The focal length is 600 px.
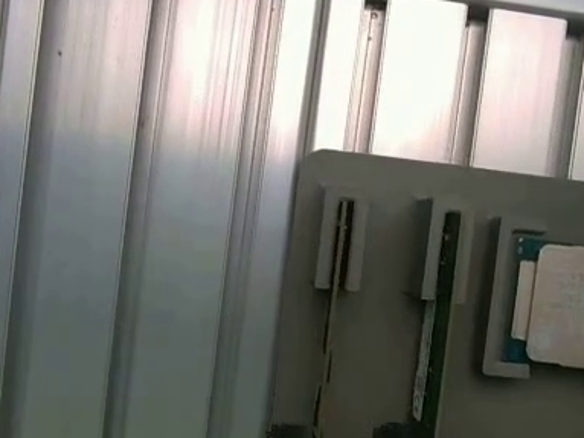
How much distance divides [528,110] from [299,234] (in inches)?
3.98

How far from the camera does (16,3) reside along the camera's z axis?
23.2cm

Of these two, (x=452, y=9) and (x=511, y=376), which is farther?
(x=452, y=9)

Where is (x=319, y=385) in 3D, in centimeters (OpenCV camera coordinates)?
(1.0, 6.1, 21.8)

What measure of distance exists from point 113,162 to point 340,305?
10.1 centimetres

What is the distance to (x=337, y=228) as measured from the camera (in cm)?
20.2

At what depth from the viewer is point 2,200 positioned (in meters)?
0.229

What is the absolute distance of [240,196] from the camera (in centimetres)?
23.2

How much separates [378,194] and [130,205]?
0.094 m

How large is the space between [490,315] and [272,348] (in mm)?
82

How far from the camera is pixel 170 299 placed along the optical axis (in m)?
0.228

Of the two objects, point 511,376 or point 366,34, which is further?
point 366,34

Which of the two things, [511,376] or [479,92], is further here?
[479,92]

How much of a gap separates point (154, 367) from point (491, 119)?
160mm

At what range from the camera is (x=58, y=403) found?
22.6 centimetres

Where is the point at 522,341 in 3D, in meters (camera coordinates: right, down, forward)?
(0.083, 0.044, 0.211)

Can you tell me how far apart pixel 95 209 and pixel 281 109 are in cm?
8.0

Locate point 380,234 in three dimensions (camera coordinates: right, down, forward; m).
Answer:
(0.033, 0.006, 0.224)

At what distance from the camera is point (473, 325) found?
220 millimetres

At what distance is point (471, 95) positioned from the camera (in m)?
0.234

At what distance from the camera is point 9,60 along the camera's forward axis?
0.758ft
